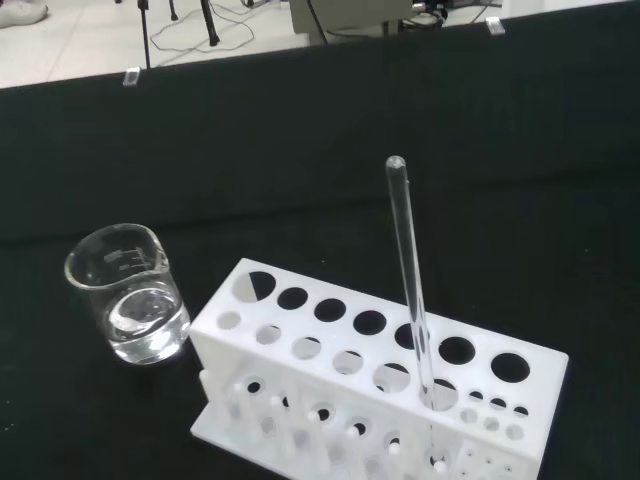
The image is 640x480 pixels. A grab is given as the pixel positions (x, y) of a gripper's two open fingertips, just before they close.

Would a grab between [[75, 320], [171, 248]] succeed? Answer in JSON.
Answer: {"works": true}

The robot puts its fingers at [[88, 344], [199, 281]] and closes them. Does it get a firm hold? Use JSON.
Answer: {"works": false, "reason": "slips"}

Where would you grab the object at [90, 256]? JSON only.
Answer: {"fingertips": [[66, 307], [179, 254]]}

